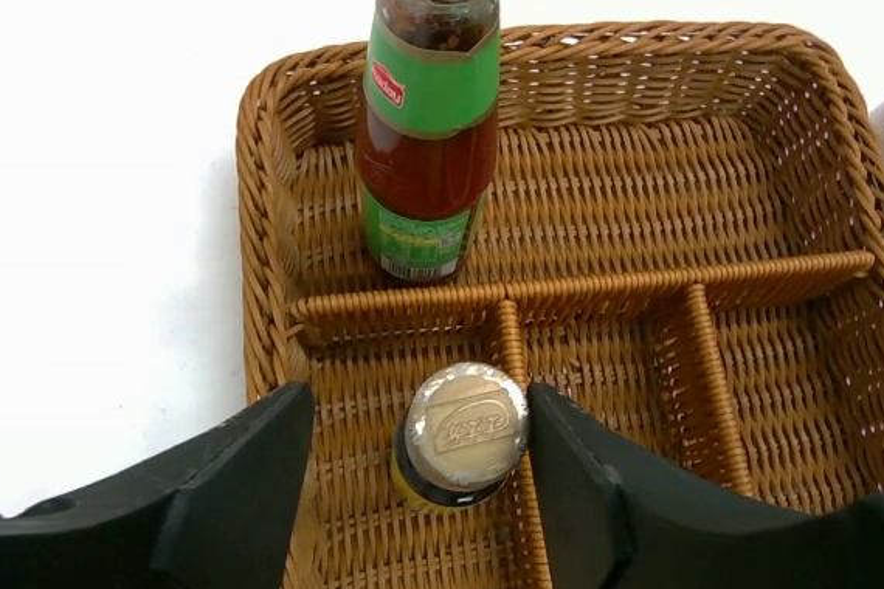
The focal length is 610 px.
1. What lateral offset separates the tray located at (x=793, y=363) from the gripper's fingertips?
Something like 18.7 cm to the right.
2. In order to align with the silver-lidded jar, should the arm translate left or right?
Right.
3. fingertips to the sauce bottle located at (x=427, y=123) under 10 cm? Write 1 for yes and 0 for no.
1
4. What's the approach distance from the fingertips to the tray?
Close to 9.9 cm.
